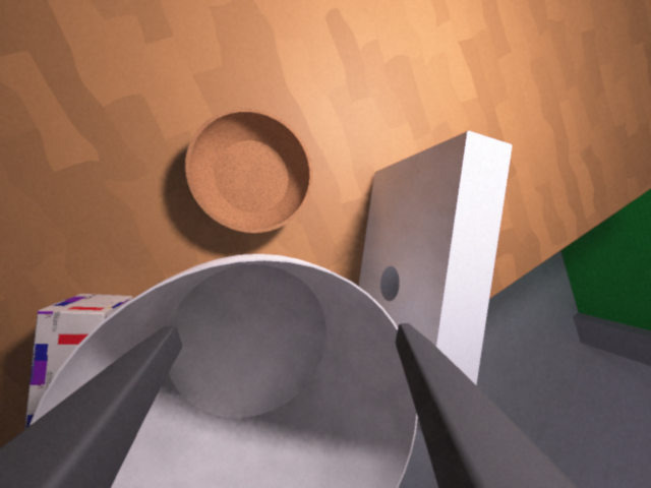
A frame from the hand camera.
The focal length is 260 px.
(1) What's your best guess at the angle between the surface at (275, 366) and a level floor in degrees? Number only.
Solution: 0
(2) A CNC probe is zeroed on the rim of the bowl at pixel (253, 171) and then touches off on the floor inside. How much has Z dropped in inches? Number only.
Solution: 1.1
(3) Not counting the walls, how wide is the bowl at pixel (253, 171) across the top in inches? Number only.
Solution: 4.2
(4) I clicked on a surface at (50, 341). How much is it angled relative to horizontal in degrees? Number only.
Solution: 0
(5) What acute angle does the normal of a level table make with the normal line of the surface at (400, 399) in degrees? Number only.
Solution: 89
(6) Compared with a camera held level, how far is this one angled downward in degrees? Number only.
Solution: 73
